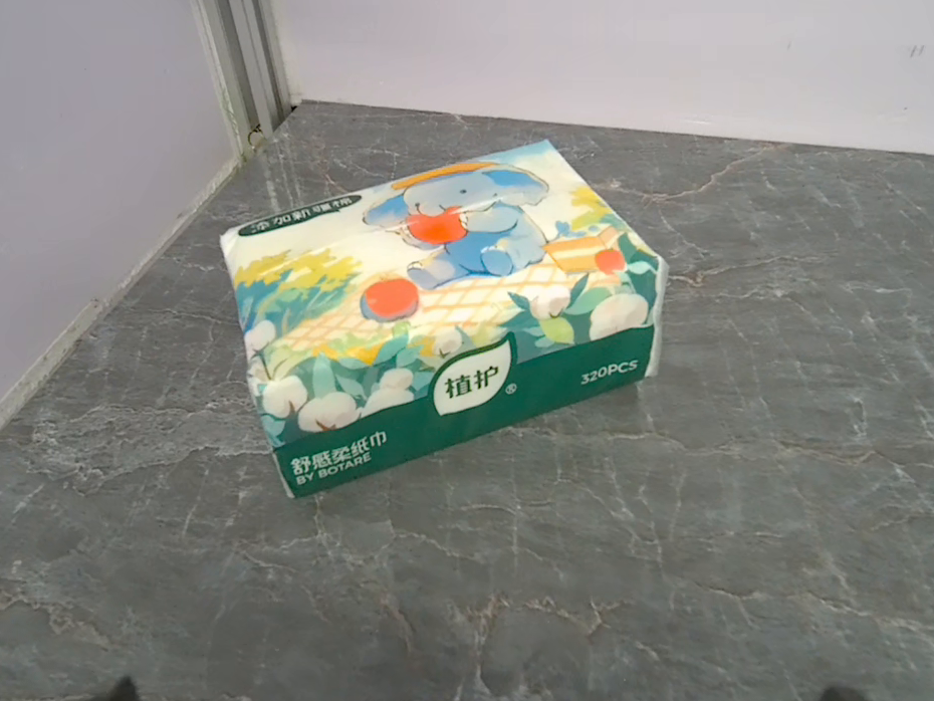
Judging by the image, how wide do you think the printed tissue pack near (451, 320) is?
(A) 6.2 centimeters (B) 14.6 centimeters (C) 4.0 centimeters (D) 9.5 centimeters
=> D
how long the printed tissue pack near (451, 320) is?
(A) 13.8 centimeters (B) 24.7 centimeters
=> A
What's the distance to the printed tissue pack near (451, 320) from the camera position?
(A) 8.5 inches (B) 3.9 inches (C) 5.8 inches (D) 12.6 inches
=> A
